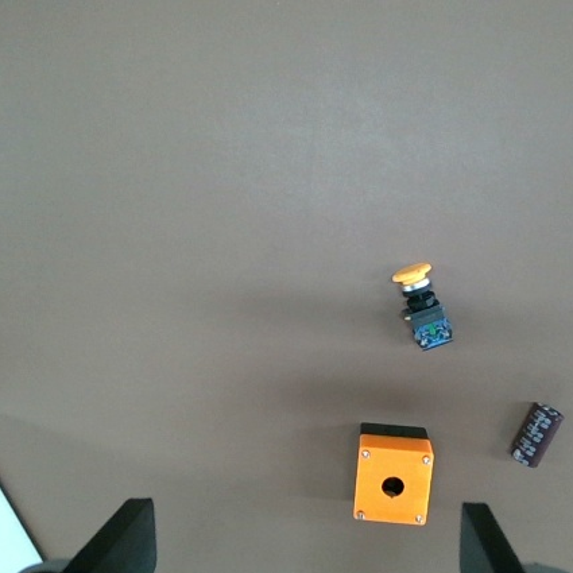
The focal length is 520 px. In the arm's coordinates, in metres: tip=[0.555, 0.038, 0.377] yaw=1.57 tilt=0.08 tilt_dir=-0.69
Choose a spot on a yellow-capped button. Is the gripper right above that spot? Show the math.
Yellow-capped button: at (411, 275)
Where the gripper would land: (351, 318)
Offset right in the image: about 0.059 m
Offset up in the image: about 0.046 m
Image right, in the arm's axes = (cos(yaw), sin(yaw)) = (cos(1.57), sin(1.57)) = (0.001, 1.000)
Image up, in the arm's axes = (-sin(yaw), cos(yaw)) = (-1.000, 0.001)
Move = offset right * image right + offset up * image up = 0.059 * (0.001, 1.000) + 0.046 * (-1.000, 0.001) = (-0.046, 0.059) m
Goal = tip + move = (0.555, 0.038) + (-0.046, 0.059) = (0.509, 0.097) m
Length of the move = sqrt((-0.046)^2 + 0.059^2) = 0.075 m
Lined up (within 0.02 m)? 0.075 >= 0.02, so no
